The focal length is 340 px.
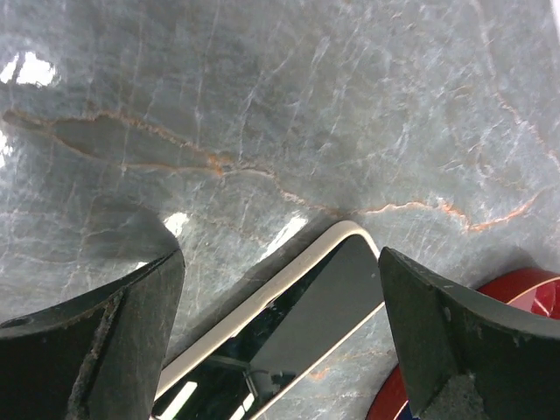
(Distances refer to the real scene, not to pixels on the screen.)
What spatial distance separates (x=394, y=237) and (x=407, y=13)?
122 mm

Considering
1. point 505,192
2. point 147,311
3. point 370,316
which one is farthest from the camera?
point 505,192

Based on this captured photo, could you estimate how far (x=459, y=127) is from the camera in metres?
0.195

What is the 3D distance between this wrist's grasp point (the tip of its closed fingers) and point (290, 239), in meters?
0.027

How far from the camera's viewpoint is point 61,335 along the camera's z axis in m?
0.067

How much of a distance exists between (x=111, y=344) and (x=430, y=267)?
22.0cm

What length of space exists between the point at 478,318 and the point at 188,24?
12.0cm

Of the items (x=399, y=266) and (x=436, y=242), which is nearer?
(x=399, y=266)

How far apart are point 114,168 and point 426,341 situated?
0.118 m

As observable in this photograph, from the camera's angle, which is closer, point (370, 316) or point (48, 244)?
point (48, 244)

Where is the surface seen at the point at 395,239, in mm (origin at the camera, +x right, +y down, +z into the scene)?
(69, 18, 215)

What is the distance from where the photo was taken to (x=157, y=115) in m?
0.122

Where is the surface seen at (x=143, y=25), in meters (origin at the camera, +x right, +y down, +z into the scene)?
(-0.045, -0.059, 0.108)

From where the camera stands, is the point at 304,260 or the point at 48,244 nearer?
the point at 48,244

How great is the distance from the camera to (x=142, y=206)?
0.439 feet

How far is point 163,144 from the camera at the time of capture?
5.00 inches

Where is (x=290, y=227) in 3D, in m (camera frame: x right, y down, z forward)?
(0.003, 0.008, 0.172)

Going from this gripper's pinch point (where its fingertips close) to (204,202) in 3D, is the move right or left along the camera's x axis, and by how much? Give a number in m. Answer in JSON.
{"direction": "left", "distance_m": 0.032}

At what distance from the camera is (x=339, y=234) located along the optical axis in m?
0.178

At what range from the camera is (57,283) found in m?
0.132

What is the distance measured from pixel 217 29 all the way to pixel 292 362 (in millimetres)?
182

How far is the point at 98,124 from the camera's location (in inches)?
4.51

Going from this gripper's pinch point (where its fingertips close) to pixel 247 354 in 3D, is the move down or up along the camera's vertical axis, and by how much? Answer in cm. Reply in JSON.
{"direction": "down", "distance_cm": 6.0}

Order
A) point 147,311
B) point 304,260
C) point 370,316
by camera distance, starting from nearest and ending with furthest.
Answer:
point 147,311 < point 304,260 < point 370,316

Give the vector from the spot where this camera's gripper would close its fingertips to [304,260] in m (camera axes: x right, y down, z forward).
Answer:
(0.011, 0.007, 0.028)

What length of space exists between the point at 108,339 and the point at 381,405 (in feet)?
0.921

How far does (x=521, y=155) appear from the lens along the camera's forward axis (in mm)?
236
